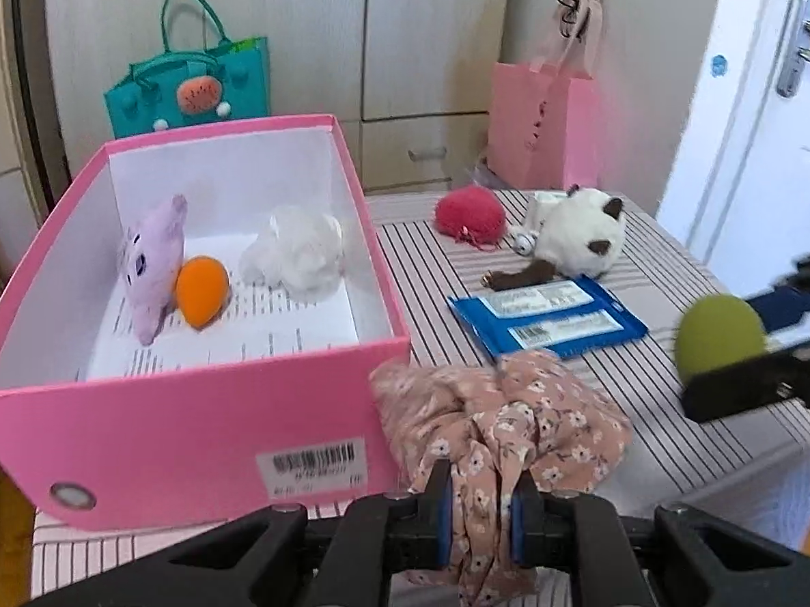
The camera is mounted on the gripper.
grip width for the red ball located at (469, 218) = 6.6 centimetres
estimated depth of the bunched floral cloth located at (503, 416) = 15.7 centimetres
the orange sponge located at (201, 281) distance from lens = 31.7 centimetres
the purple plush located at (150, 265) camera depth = 29.8 centimetres
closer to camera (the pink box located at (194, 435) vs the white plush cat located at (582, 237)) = the pink box
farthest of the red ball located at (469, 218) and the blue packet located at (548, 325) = the red ball
